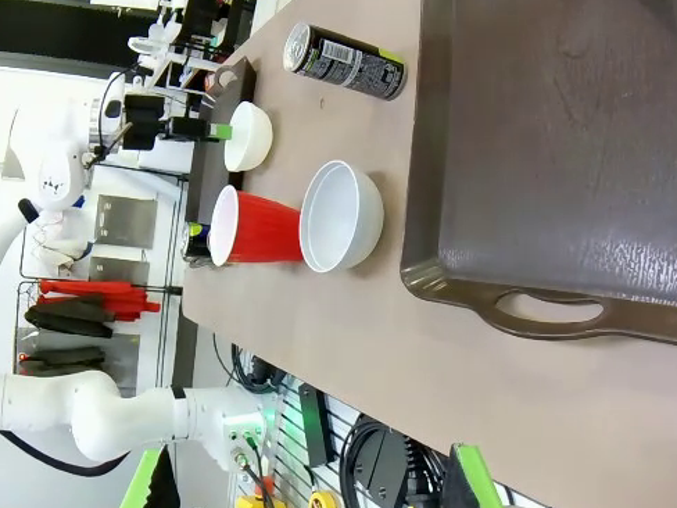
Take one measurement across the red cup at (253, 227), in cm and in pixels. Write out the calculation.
Actual span ≈ 7.8 cm
Edges: (251, 194), (256, 261)
Apparent span = √((256 - 251)² + (261 - 194)²) = 67 px
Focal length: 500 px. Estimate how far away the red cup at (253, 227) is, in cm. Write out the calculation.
Distance = focal length · actual span / apparent span = 500 · 7.8 / 67 = 58.2 cm
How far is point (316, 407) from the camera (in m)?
0.837
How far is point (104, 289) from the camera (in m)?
3.949
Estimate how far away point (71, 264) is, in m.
3.944
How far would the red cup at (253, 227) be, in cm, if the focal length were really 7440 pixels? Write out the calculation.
Distance = focal length · actual span / apparent span = 7440 · 7.8 / 67 = 866.1 cm
